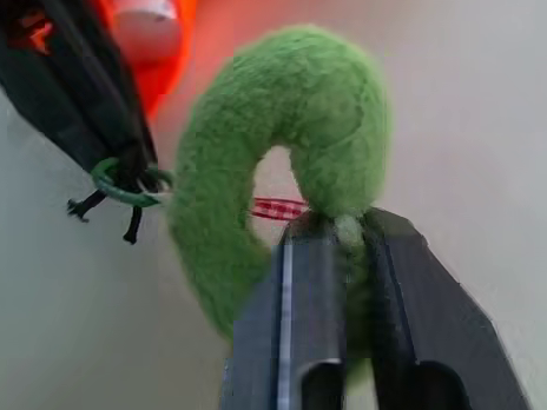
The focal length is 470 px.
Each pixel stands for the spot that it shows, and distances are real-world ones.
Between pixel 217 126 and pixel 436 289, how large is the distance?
0.159 ft

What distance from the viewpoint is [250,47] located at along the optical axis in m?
0.091

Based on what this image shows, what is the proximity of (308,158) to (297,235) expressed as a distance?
0.015 metres

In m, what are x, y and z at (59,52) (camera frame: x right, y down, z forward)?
(-0.056, -0.040, 0.125)

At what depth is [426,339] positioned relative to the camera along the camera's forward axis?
0.060m

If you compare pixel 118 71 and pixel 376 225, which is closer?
pixel 376 225

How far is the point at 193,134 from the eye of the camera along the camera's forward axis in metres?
0.091

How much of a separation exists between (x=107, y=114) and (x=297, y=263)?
80 mm

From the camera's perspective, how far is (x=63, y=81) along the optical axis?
0.126 metres

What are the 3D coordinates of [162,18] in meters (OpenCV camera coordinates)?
(-0.035, -0.059, 0.147)

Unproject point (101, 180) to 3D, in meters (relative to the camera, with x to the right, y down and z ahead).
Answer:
(-0.045, -0.006, 0.125)

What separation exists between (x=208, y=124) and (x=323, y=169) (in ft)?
0.077

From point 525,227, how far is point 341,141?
73 millimetres

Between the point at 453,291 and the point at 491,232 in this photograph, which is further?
the point at 491,232

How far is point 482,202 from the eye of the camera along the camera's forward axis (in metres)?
0.131

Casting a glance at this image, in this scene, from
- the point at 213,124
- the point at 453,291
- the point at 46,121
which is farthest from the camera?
the point at 46,121

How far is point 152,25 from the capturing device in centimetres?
14.8

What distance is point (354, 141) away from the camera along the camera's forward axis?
0.277 ft

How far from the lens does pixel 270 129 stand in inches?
3.43

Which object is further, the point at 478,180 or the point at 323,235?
the point at 478,180

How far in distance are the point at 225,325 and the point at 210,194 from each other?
0.026m

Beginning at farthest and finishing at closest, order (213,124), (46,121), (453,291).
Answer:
(46,121) > (213,124) > (453,291)

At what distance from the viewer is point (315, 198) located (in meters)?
0.090
